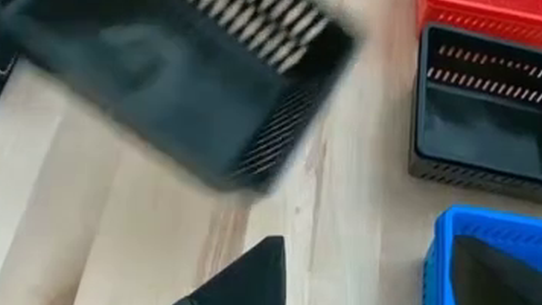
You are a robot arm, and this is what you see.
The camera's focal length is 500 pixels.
For this image, is the camera closer to the spot at (x=521, y=295) or not, when compared with the spot at (x=390, y=296)? Reply YES or NO.
=> YES
Distance, the spot at (x=267, y=105) to the spot at (x=498, y=156), in cm? Roughly is fine. Reply in plain English.
=> The real-world distance between the spot at (x=267, y=105) and the spot at (x=498, y=156) is approximately 19 cm.
what depth is the spot at (x=414, y=145) at
Report lengths in cm. Roughly is fine. Reply in plain English.
=> Seen from the camera, the spot at (x=414, y=145) lies at a depth of 32 cm.
Of the spot at (x=166, y=304) and the spot at (x=498, y=156), which is a longer way from the camera? Reply in plain English.
=> Checking the spot at (x=166, y=304) against the spot at (x=498, y=156), the farther from the camera turns out to be the spot at (x=498, y=156).
Tell me how far into the scene the spot at (x=267, y=105) sits, measured from the camera. Report lengths in cm. Roughly is fine. Reply in plain English.
=> The camera depth at the spot at (x=267, y=105) is 36 cm.
depth from camera for the spot at (x=408, y=221)
Report lengths in cm. Roughly is fine. Reply in plain English.
=> Along the camera's viewing axis, the spot at (x=408, y=221) is 35 cm out.
Judging from the image, how far is the spot at (x=414, y=145) from the spot at (x=408, y=221), in cm? Roughly is fine. Reply in plain English.
=> A string stretched from the spot at (x=414, y=145) to the spot at (x=408, y=221) would measure 6 cm.
